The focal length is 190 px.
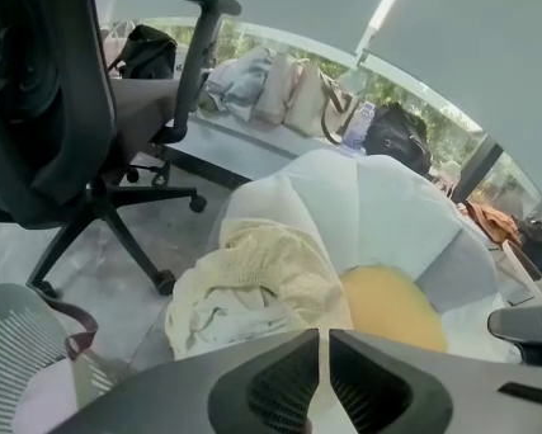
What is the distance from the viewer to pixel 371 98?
925mm

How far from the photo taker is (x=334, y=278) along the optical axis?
0.237 meters

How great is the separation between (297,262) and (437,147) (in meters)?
1.173

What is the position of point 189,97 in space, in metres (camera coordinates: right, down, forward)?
(-0.197, -0.274, 0.419)

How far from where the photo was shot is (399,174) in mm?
530

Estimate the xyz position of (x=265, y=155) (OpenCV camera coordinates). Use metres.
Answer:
(-0.027, -0.268, 0.843)

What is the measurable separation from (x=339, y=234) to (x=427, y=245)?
13.49 inches

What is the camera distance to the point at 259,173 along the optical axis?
2.939ft

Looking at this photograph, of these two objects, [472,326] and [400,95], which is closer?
[472,326]

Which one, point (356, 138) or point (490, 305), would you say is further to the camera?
point (356, 138)

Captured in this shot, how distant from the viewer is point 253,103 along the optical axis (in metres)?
0.668

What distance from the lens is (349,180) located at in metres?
0.494

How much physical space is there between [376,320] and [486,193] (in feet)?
4.536

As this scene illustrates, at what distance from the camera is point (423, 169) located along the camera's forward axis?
27.02 inches

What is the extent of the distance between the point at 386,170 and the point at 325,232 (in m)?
0.320

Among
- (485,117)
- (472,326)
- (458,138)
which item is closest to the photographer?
(472,326)

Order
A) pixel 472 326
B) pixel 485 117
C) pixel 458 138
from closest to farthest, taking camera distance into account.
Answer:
pixel 472 326 < pixel 485 117 < pixel 458 138

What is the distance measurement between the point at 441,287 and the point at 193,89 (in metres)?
0.880

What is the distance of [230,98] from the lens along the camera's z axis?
683 mm

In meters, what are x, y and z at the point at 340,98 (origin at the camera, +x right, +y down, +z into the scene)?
(0.256, -0.493, 0.690)

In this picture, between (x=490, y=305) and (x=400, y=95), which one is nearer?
(x=490, y=305)

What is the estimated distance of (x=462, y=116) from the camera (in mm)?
616

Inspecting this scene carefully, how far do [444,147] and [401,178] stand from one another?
66.7 centimetres
